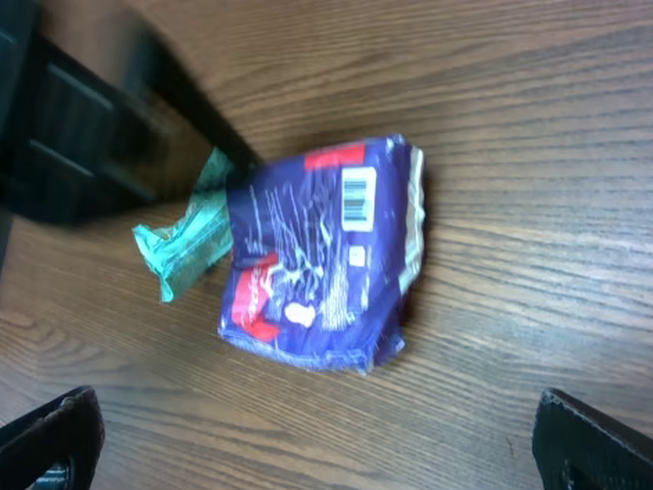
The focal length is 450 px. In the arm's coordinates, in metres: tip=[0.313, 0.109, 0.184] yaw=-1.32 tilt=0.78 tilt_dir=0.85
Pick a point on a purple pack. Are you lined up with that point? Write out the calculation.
Purple pack: pixel (326, 210)
Where the gripper would land, going straight down: (480, 363)
Gap right in the picture: about -0.070 m
Gap up in the picture: about 0.087 m
Picture right, in the arm's axes = (cos(yaw), sin(yaw)) = (cos(-1.32), sin(-1.32)) = (0.248, -0.969)
Picture up, in the arm's axes = (-sin(yaw), cos(yaw)) = (0.969, 0.248)
Move = gap right * picture right + gap up * picture up = -0.070 * (0.248, -0.969) + 0.087 * (0.969, 0.248) = (0.067, 0.089) m
Target = tip + move = (0.313, 0.109) + (0.067, 0.089) = (0.380, 0.198) m
Length of the move = sqrt(0.067^2 + 0.089^2) = 0.111 m
Lined up (within 0.02 m)? 0.111 >= 0.02, so no
